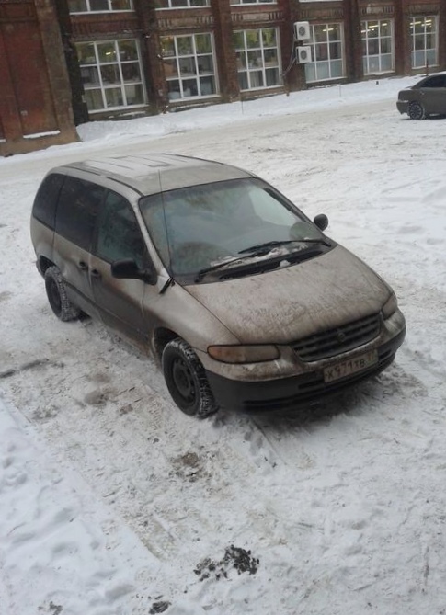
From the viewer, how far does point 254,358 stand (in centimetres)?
397

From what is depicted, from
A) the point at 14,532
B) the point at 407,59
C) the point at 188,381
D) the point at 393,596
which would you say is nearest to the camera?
the point at 393,596

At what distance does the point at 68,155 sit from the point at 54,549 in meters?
19.0

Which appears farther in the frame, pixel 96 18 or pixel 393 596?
pixel 96 18

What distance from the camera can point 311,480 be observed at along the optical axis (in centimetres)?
371

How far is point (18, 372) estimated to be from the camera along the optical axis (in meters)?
5.54

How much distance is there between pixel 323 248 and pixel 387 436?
1.68 m

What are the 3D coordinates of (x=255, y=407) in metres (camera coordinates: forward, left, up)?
(4.03, -0.22, -0.69)

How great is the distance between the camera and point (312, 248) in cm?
490

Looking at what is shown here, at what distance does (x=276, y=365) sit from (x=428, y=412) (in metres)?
1.27

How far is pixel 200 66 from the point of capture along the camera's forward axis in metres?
29.8

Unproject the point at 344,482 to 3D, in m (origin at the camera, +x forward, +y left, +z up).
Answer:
(3.67, -0.76, -1.09)

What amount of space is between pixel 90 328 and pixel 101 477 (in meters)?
2.73

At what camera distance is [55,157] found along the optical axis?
20.2 meters

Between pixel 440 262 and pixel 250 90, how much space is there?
88.5ft

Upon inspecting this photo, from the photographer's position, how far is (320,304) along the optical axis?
4.18 m

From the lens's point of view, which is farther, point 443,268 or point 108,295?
point 443,268

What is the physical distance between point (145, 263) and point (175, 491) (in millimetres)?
1859

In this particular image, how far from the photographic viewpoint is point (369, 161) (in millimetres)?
12922

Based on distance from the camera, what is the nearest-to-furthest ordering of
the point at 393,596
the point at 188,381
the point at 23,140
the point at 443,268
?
the point at 393,596 → the point at 188,381 → the point at 443,268 → the point at 23,140

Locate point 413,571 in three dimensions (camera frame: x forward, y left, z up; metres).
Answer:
(3.05, -0.99, -1.38)

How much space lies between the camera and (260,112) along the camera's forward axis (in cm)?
2792

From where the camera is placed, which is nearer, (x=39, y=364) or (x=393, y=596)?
(x=393, y=596)
